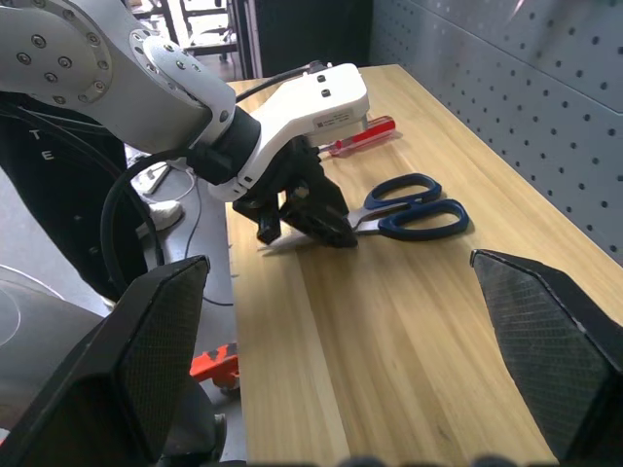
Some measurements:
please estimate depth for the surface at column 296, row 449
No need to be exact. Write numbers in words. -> eight inches
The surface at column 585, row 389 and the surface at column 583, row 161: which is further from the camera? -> the surface at column 583, row 161
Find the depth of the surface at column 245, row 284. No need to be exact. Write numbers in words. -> eleven inches
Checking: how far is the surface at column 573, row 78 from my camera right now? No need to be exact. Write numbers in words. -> twelve inches
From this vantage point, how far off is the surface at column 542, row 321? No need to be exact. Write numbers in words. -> three inches
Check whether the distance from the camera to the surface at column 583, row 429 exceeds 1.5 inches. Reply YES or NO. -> YES
